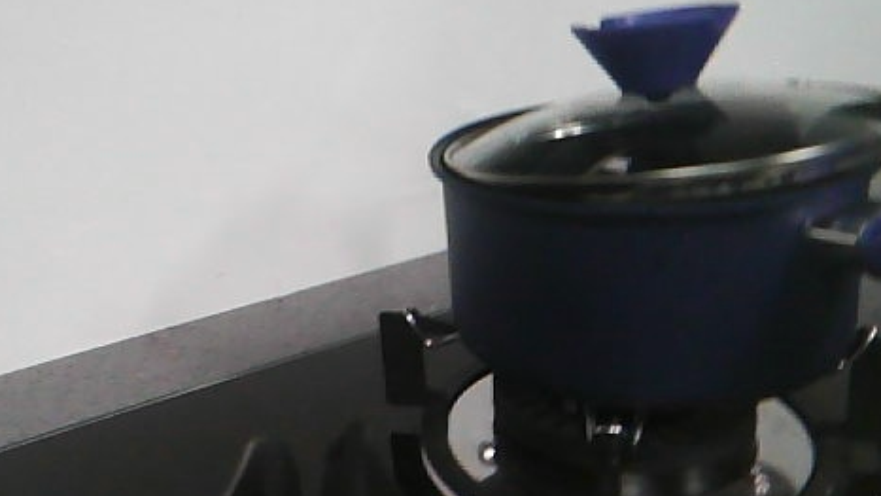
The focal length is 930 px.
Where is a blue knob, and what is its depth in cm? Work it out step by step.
Position in the image: (655, 50)
Edge pixels: (654, 10), (666, 98)
Apparent size = √((666 − 654)² + (98 − 10)²) = 89 px
True size ≈ 3.3 cm
Depth = focal length × true size ÷ apparent size = 930 × 3.3 ÷ 89 = 34.5 cm
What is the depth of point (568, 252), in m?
0.32
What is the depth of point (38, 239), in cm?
55.3
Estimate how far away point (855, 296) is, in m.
0.33
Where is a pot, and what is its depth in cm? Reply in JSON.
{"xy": [632, 288], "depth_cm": 31.3}
